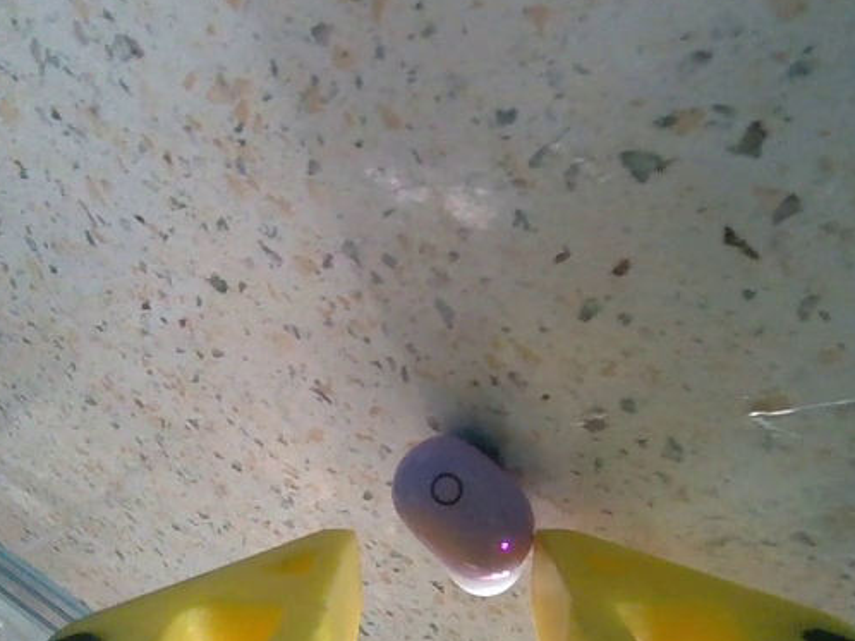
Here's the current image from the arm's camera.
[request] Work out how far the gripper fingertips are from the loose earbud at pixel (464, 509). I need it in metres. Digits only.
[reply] 0.009
